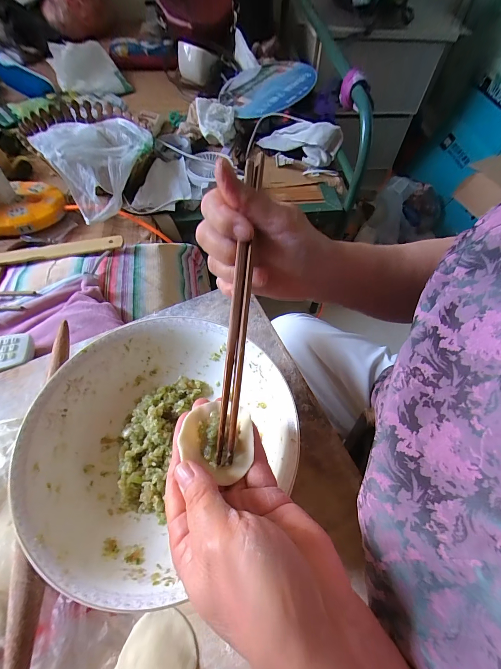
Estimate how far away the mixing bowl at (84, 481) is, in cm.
26.3
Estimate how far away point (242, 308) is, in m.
0.205
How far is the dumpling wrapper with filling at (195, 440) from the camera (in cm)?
19.1
